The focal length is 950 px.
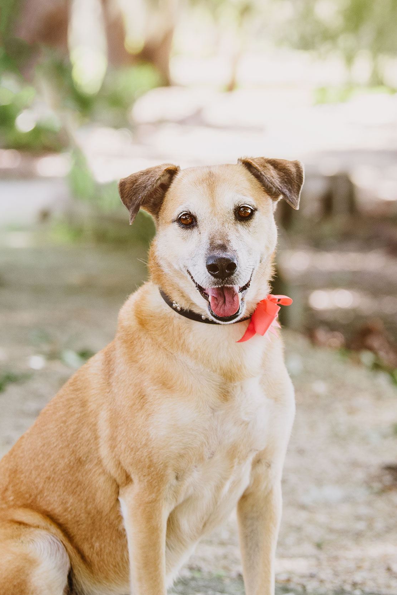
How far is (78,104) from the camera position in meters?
13.9

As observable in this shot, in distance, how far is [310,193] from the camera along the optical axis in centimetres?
1634

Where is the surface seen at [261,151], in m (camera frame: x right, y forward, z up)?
(1.44, 21.65, 3.33)

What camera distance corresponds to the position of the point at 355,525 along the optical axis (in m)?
4.73

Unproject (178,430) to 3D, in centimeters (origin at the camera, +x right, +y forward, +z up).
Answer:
(-6, 280, -39)

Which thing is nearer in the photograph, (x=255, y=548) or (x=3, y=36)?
(x=255, y=548)

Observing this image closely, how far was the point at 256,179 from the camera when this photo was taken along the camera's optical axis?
3.07 metres

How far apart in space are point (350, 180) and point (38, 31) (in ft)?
32.3

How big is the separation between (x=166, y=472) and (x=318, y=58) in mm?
9226

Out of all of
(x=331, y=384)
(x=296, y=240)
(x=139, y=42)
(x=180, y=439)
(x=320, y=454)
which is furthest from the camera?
(x=139, y=42)

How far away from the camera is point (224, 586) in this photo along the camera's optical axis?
402 cm

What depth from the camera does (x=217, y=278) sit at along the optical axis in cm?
282

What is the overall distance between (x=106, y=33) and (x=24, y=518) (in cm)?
2522

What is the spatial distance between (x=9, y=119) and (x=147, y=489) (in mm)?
20521

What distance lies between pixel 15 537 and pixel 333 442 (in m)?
3.33

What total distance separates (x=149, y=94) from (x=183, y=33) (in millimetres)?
18846

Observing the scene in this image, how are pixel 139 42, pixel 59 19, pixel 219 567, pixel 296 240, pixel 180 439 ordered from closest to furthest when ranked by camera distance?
1. pixel 180 439
2. pixel 219 567
3. pixel 296 240
4. pixel 59 19
5. pixel 139 42

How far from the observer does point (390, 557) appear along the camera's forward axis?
439 centimetres

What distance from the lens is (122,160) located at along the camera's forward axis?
17837 millimetres

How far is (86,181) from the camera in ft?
42.7

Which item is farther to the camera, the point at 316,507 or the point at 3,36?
the point at 3,36

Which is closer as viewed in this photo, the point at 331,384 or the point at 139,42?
the point at 331,384

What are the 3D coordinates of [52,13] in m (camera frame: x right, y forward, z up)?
(-3.53, 22.60, 6.85)
